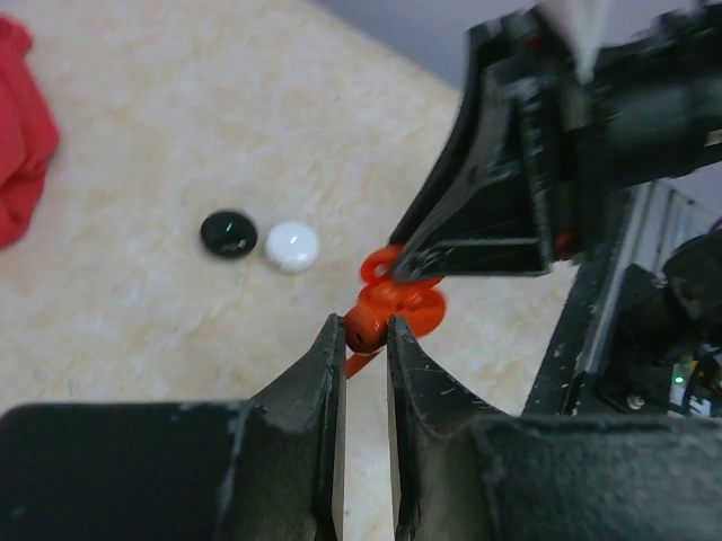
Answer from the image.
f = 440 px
I want to know how far the point at (229, 99) is from the camera.
(1) 26 centimetres (2) 50 centimetres (3) 98 centimetres
-> 2
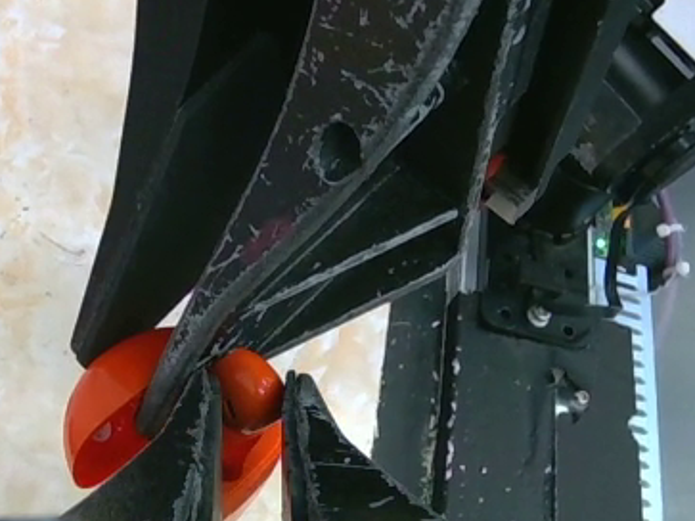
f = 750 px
I want to know how far the point at (211, 163) is from the camera.
(1) 14 centimetres (2) 7 centimetres (3) 10 centimetres (4) 5 centimetres
-> 1
